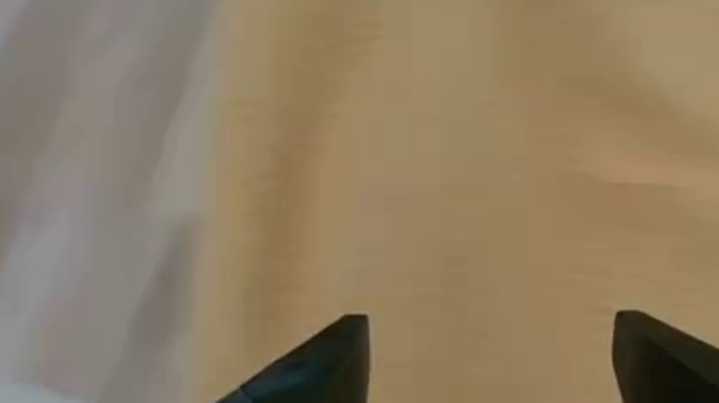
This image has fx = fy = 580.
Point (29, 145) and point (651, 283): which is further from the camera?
point (29, 145)
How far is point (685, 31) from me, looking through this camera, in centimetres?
19.2
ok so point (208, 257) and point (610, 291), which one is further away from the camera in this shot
point (208, 257)
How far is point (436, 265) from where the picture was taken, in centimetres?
19.9
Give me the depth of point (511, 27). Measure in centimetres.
20.5
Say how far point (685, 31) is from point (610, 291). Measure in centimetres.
9.4
